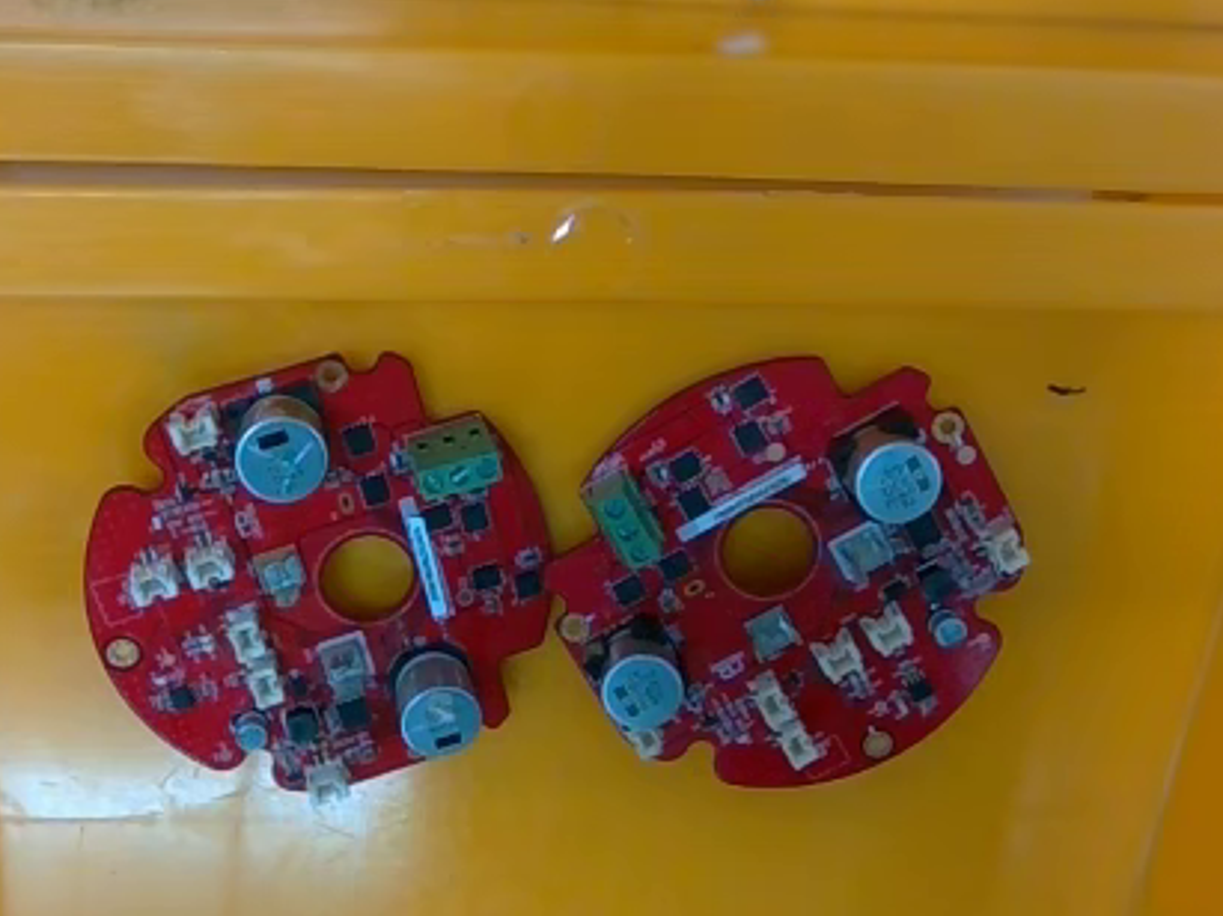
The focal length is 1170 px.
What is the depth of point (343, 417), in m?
0.222
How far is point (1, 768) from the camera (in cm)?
25.9
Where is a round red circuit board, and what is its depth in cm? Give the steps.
Position in the image: (903, 515)
Edges: (590, 680), (986, 467)
Size in pixels = √((986 − 590)² + (680 − 467)²) = 450 px
True size ≈ 8.9 cm
Depth = focal length × true size / size in pixels = 1170 × 8.9 / 450 = 23.1 cm
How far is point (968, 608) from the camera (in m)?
0.237
